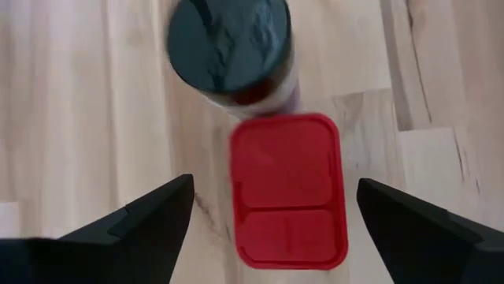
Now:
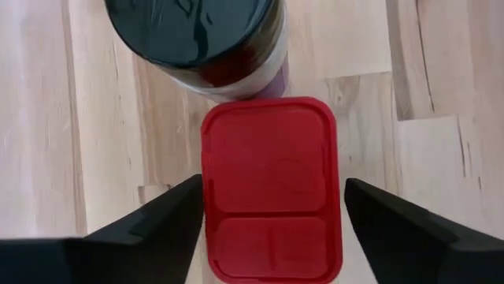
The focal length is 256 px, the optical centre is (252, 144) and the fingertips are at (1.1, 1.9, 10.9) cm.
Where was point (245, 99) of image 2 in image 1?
[264, 116]
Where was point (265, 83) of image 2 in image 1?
[280, 103]
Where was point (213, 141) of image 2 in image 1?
[239, 150]
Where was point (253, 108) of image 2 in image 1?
[271, 123]
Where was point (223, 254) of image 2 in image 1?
[248, 242]
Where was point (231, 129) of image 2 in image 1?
[254, 140]
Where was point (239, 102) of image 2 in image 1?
[259, 119]
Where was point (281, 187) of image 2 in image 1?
[295, 184]
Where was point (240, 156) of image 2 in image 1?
[262, 160]
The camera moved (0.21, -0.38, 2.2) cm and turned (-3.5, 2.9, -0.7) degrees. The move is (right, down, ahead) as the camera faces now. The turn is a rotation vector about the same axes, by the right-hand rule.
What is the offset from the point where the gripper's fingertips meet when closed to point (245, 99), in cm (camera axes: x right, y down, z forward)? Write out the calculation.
Match in image 1: (264, 116)
Lens distortion: small
Without the rotation = (264, 116) rotated by (3.5, -2.9, 0.7) degrees = (252, 100)
Parallax in x = 252 − 245 = 7 px, too small to triangulate
Estimated depth ≈ 10.0 cm
Right of the camera = (x − centre x) × depth / focal length = (245 − 252) × 10.0 / 256 = -0.3 cm
Down from the camera = (y − centre y) × depth / focal length = (99 − 144) × 10.0 / 256 = -1.8 cm
Offset = (right, down, depth) − fingertips = (-0.3, -1.8, 10.0) − (1.1, 1.9, 10.9) = (-1.4, -3.7, -0.9) cm
Is that point where the fingertips would close? no
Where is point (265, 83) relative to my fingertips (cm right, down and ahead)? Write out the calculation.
Match in image 1: (280, 103)
Lens distortion: small
Without the rotation = (280, 103) rotated by (3.5, -2.9, 0.7) degrees = (268, 87)
Parallax in y = 87 − 83 = 4 px, too small to triangulate
Estimated depth ≈ 9.5 cm
Right of the camera = (x − centre x) × depth / focal length = (265 − 252) × 9.5 / 256 = 0.5 cm
Down from the camera = (y − centre y) × depth / focal length = (83 − 144) × 9.5 / 256 = -2.3 cm
Offset = (right, down, depth) − fingertips = (0.5, -2.3, 9.5) − (1.1, 1.9, 10.9) = (-0.6, -4.2, -1.4) cm
Is that point where the fingertips would close? no
